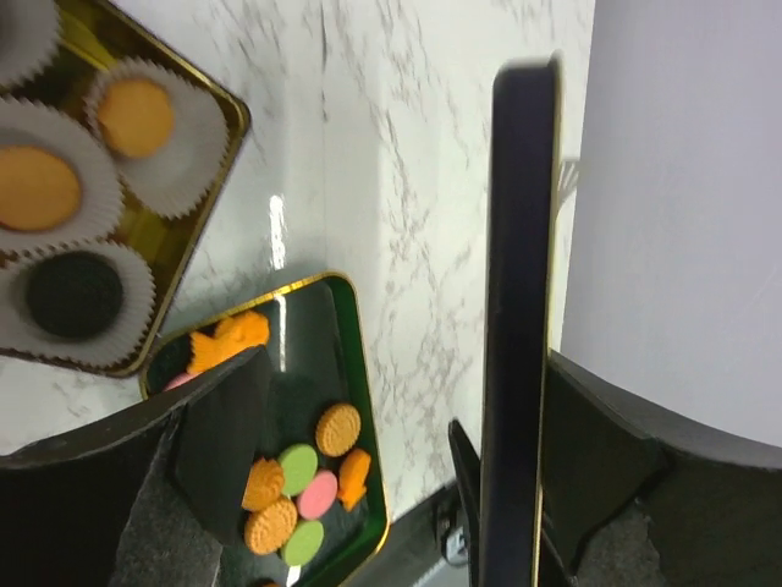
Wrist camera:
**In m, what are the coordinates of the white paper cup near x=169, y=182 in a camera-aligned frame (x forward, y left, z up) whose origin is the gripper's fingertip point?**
(0.133, 0.134, 0.085)

